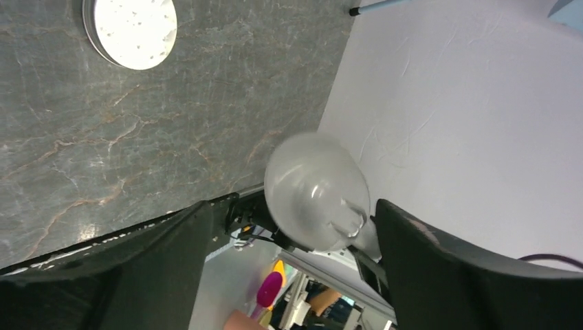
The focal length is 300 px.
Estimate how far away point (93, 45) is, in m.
0.244
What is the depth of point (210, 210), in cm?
14.4
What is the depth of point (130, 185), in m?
0.334
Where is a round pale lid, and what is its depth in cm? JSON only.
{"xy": [130, 31], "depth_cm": 25.7}
